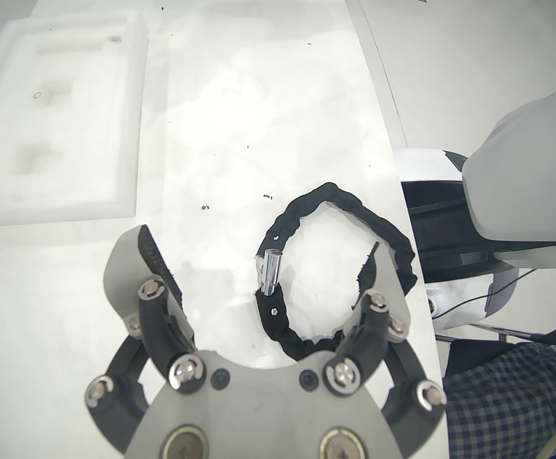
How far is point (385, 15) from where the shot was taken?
53.35 inches

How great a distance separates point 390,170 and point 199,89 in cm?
31.4

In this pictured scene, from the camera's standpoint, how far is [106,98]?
0.781 ft

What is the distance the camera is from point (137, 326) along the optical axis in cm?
8.0

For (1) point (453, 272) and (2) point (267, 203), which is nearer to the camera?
(2) point (267, 203)

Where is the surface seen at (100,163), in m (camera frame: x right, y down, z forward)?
(-0.178, -0.075, 0.215)

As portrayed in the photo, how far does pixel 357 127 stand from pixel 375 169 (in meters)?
0.076

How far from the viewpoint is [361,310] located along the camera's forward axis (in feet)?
0.274

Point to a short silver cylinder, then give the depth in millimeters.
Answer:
(272, 271), 219 millimeters

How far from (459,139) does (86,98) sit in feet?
5.841

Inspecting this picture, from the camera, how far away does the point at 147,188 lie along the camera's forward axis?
254 mm

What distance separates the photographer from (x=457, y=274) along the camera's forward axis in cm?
57.1

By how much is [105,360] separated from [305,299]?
8.88 inches

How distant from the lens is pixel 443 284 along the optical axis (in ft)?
1.839

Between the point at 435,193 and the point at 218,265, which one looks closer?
the point at 218,265

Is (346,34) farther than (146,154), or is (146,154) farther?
(346,34)

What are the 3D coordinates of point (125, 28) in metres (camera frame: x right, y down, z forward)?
(-0.201, -0.294, 0.269)

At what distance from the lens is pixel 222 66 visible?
12.40 inches
